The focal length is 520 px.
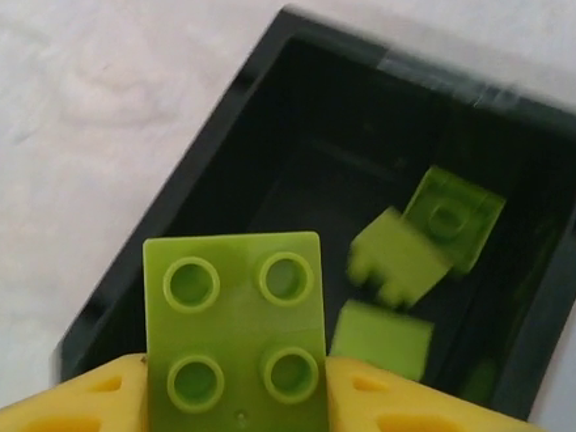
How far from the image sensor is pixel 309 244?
0.291ft

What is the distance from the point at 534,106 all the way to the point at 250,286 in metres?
0.12

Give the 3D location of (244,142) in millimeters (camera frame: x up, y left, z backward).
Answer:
(27, 16, -183)

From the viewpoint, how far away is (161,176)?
0.825 ft

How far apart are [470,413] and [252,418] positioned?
0.03m

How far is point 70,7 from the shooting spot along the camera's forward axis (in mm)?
291

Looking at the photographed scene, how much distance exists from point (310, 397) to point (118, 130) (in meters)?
0.21

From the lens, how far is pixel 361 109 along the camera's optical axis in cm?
20.1

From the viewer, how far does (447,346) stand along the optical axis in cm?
21.4

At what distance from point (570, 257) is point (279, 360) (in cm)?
10.2

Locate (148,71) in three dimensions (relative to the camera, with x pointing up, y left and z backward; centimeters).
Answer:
(7.9, 7.6, -27.2)

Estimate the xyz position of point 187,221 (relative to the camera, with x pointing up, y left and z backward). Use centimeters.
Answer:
(-0.2, 3.4, -17.1)

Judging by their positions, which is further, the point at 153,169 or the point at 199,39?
the point at 199,39

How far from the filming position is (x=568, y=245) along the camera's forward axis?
0.15 metres

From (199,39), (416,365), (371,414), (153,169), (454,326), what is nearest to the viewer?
(371,414)

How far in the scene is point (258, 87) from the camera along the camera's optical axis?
0.17m

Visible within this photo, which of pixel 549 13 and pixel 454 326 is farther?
pixel 549 13

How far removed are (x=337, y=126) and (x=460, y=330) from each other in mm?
96

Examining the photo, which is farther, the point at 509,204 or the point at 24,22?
the point at 24,22

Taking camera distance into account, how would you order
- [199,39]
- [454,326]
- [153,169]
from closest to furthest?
[454,326] < [153,169] < [199,39]

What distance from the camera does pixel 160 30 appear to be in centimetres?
28.1

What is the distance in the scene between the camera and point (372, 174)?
0.24m

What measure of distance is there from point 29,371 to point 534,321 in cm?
20.3
